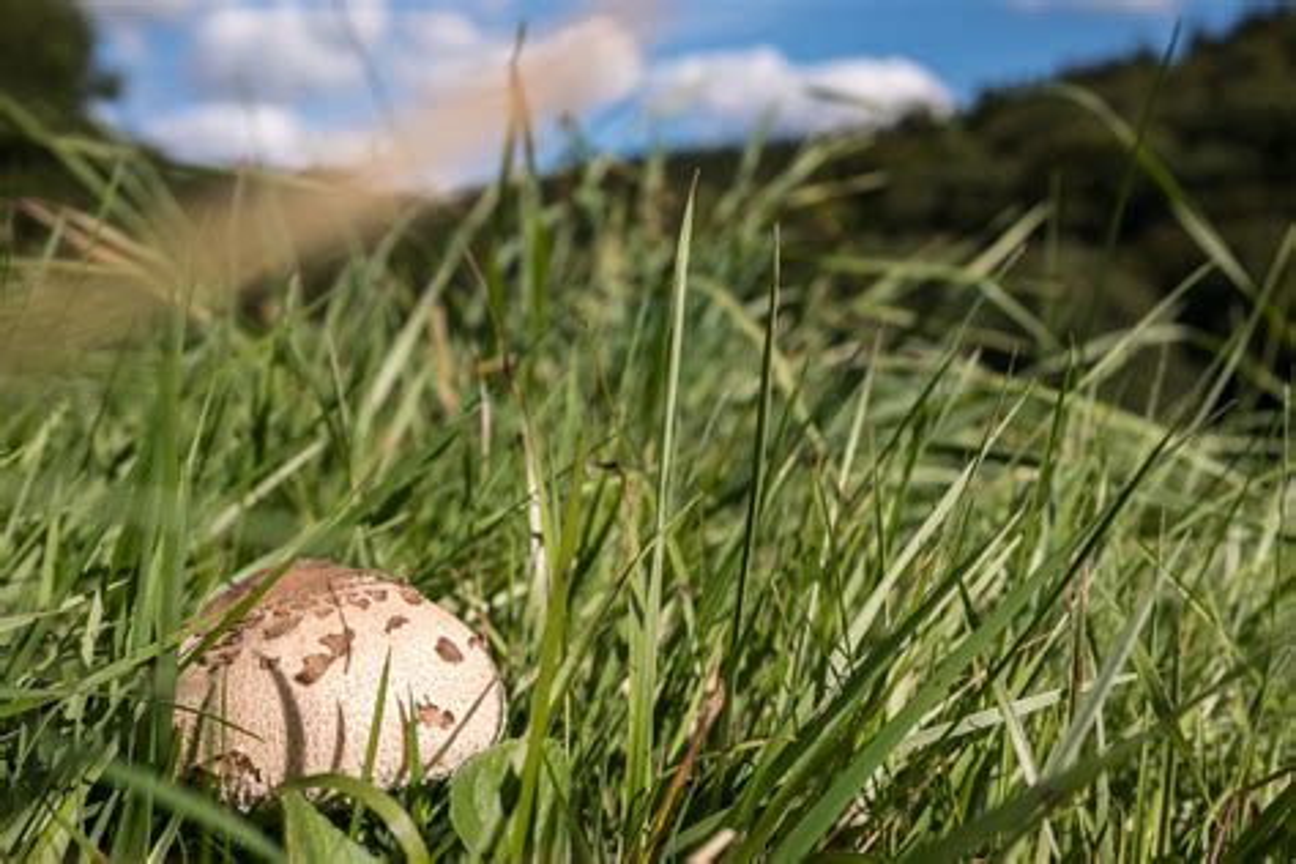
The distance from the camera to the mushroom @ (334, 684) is 0.54 meters.
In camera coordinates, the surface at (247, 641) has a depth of 0.55 meters.
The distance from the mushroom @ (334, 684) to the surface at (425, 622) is 0.03 meters.
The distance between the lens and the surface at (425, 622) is 0.56 meters.
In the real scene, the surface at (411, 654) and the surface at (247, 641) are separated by 0.04 meters, point to point.
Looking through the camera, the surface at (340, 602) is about 0.56 meters away.
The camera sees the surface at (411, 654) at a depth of 0.55 meters.
